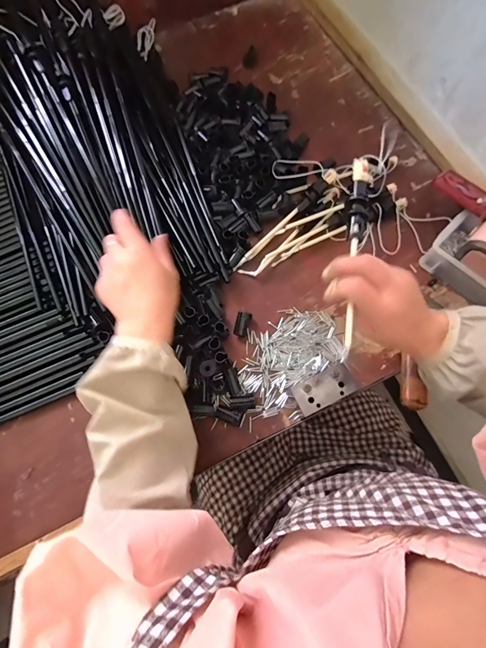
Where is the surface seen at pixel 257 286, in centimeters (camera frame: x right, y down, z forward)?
(2.2, -5.8, 50.4)

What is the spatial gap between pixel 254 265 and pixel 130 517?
373 millimetres

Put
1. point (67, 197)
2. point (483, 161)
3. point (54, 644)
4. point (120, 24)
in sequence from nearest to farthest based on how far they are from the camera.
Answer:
1. point (54, 644)
2. point (67, 197)
3. point (483, 161)
4. point (120, 24)

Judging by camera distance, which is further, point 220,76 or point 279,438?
point 220,76

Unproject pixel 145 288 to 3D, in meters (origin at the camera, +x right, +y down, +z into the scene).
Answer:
(-0.098, -0.036, 0.328)

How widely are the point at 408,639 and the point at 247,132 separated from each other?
650mm

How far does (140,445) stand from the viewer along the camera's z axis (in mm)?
305

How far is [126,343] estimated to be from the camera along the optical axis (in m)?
0.31

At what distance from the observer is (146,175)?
0.50 metres

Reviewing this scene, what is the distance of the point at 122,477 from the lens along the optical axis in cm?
29.2

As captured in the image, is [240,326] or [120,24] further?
[120,24]

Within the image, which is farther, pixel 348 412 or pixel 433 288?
pixel 348 412

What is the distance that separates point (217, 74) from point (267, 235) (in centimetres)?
37.0

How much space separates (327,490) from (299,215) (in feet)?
1.32

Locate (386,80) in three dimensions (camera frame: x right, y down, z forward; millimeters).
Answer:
(261, -443, 591)

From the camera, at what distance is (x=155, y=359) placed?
30.1cm

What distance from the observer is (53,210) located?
0.47 m

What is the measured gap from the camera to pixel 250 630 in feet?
0.74

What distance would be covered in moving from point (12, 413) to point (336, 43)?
0.88m

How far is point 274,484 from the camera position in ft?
1.74

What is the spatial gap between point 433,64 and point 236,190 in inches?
14.72

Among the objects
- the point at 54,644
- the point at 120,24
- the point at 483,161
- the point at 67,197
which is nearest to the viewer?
the point at 54,644

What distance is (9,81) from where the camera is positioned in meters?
0.49
